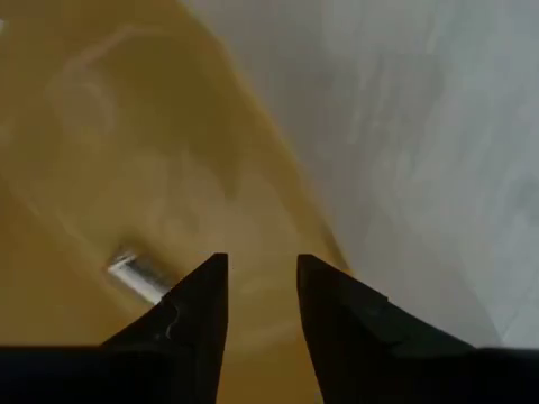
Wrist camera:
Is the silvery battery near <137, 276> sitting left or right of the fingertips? Left
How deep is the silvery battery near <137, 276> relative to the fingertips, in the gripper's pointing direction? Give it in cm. 3.4 cm
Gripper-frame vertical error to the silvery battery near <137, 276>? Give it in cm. Down: 2.5 cm
